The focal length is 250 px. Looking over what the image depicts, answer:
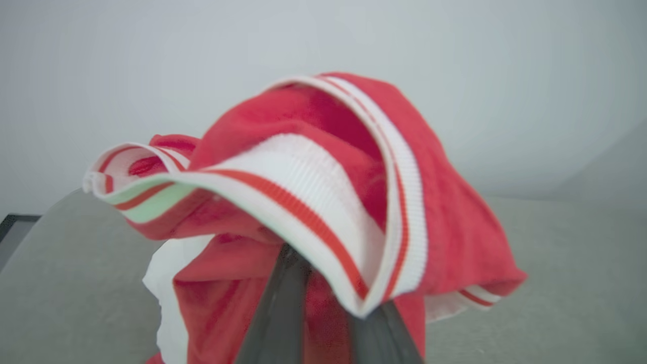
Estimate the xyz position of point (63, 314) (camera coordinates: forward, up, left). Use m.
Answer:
(0.197, -0.118, 0.218)

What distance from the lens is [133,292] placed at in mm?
218

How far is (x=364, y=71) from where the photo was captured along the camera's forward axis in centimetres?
35.2

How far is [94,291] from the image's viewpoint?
0.212 m

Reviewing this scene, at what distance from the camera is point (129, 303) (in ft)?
0.695

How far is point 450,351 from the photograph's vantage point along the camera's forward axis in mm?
231

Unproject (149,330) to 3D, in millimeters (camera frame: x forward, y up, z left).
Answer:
(201, -130, 143)

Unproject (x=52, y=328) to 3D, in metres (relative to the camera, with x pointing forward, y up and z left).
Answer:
(0.189, -0.126, 0.222)

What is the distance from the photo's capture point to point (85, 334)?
0.626 ft

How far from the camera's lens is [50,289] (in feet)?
0.679

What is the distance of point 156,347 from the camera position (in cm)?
19.6

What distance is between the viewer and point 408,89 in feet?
1.216

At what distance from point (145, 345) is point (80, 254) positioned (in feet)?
0.380

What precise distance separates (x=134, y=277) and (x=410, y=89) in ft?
1.340
